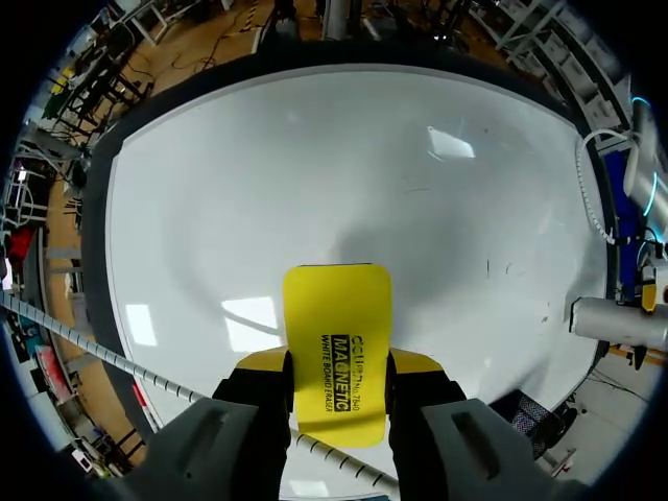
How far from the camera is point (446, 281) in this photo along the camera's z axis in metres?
0.180

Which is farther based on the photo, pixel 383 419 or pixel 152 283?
pixel 152 283

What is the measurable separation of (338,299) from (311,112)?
178 millimetres

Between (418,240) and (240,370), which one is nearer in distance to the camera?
(240,370)

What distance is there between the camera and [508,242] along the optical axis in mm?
182

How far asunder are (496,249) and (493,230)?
2.0cm

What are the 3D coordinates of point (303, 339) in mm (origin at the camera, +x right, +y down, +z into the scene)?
(-16, 37, 92)

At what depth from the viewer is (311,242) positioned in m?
0.177

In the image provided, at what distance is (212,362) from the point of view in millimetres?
172

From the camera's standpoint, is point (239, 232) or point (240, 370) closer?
point (240, 370)

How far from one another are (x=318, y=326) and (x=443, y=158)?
186 millimetres

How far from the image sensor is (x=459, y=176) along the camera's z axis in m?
0.180

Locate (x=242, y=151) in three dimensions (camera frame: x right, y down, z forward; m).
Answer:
(-0.091, -0.097, 0.175)

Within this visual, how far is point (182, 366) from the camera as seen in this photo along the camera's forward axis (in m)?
0.170

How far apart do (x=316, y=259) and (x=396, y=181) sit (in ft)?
0.313

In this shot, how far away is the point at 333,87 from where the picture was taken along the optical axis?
0.177 m

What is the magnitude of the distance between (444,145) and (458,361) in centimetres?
21.6

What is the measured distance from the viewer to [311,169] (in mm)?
177

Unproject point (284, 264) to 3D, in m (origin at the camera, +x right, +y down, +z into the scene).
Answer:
(-0.045, 0.007, 0.176)

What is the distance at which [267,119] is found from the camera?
17.6cm

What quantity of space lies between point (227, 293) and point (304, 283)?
118mm
